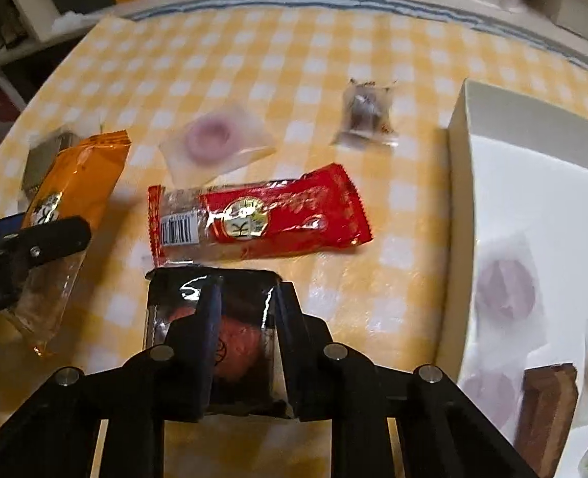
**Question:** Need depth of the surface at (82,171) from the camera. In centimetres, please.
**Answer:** 13.5 cm

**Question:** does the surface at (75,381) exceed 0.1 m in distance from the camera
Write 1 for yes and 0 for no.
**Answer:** 0

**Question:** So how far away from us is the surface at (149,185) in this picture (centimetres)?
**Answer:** 20.4 cm

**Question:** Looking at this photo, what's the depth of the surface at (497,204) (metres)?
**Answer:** 0.180 m

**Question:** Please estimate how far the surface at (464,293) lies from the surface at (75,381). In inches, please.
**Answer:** 6.0 in

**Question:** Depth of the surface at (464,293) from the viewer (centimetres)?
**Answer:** 13.3 cm

